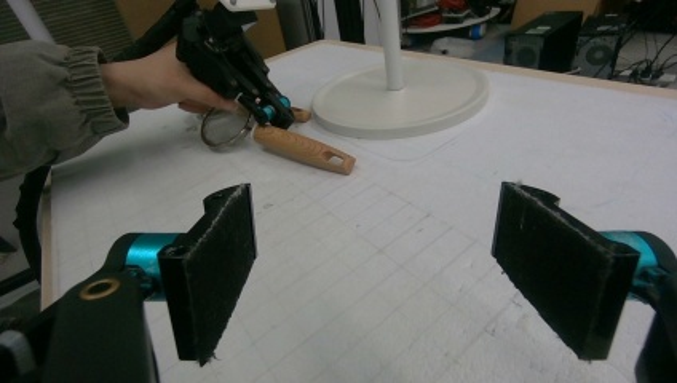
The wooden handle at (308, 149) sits 325 millimeters from the camera.
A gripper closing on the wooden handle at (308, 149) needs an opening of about 24 millimeters.
